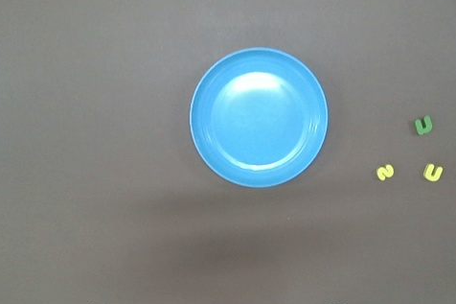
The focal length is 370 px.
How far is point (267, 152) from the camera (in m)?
0.558
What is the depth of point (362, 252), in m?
0.594
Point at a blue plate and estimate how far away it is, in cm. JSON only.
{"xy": [260, 118], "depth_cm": 54.9}
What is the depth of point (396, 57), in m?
0.539
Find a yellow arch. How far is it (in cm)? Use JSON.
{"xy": [432, 171], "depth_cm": 56.8}
